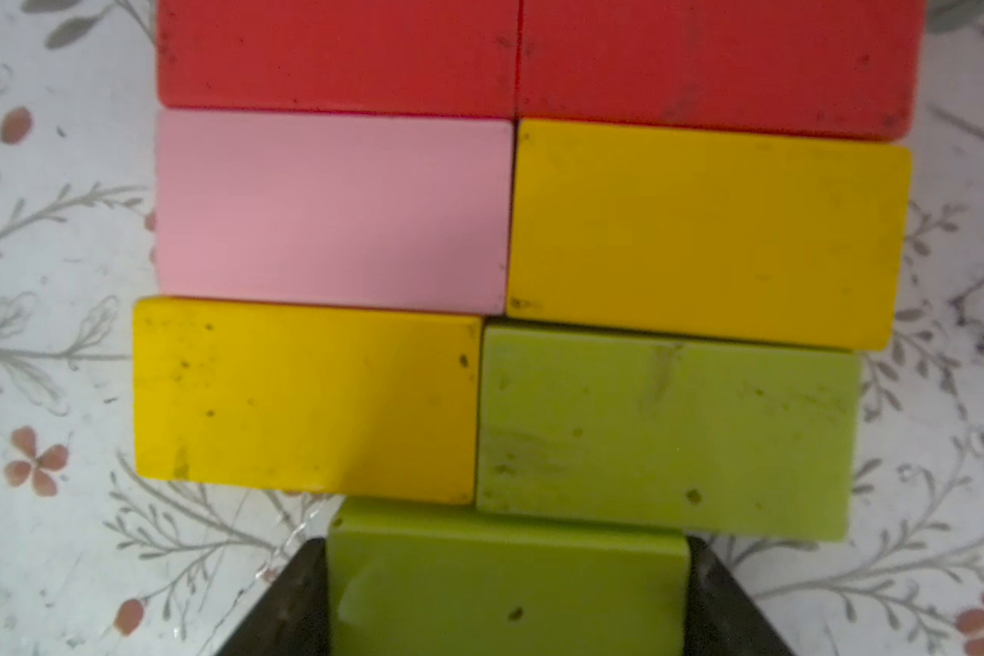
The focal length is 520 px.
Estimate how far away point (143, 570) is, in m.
0.108
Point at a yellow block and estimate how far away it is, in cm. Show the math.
Position in the image: (522, 210)
Opposite edges: (512, 218), (900, 249)
Apparent span = √((900 - 512)² + (249 - 218)²) = 389 px
True span ≈ 6.0 cm
Depth = focal length · true span / apparent span = 520 · 6.0 / 389 = 8.0 cm
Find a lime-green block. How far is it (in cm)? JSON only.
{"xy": [506, 618], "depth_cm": 8.5}
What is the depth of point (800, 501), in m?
0.083
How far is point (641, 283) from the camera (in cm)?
8.2
